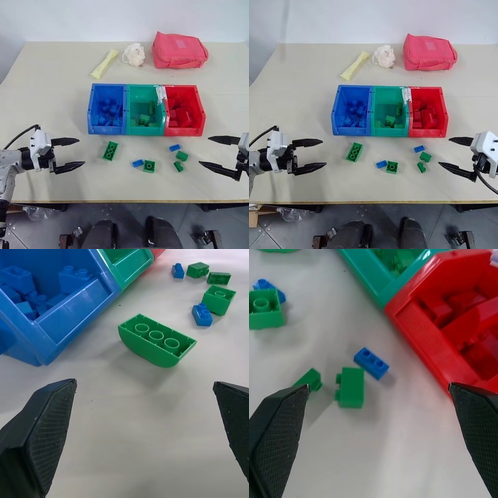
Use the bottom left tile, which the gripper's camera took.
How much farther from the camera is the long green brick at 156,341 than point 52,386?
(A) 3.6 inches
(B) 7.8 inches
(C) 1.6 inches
A
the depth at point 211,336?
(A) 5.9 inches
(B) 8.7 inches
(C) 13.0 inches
B
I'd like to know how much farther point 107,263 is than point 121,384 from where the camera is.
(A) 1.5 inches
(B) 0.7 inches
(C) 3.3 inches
A
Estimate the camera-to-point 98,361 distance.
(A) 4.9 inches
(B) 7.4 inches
B
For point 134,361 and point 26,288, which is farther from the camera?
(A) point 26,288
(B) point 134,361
A
